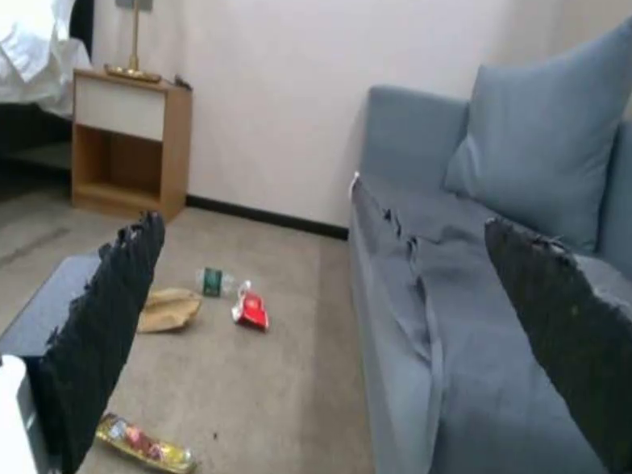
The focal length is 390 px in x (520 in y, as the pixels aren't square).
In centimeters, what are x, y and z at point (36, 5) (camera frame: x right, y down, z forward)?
(-112.5, -70.1, 150.0)

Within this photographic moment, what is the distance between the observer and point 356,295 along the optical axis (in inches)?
43.74

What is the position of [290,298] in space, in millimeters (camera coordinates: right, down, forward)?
(-89, 158, 1345)

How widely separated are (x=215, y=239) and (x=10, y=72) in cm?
82.9

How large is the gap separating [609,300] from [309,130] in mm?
1849

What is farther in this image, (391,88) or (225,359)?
(391,88)

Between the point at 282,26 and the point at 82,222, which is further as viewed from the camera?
the point at 282,26

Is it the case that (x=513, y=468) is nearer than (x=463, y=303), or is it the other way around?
(x=513, y=468)

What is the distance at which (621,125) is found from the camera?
1146mm

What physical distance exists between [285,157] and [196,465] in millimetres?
1354

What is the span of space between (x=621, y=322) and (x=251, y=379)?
0.923 metres

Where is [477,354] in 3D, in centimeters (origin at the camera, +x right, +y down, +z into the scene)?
(19.3, 10.6, 48.5)

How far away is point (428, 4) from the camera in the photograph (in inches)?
69.84

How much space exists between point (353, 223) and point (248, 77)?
32.35 inches

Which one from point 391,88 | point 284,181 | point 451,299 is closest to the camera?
point 451,299

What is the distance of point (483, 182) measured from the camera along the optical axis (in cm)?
143.9

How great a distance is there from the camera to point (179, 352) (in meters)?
0.968

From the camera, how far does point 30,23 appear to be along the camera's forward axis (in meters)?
1.250

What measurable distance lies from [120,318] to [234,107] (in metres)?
1.884

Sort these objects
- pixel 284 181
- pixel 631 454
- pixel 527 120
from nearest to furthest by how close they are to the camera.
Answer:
pixel 631 454
pixel 527 120
pixel 284 181

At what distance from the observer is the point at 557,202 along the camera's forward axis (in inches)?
46.53

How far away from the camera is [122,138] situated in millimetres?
1860

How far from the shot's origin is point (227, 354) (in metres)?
1.007
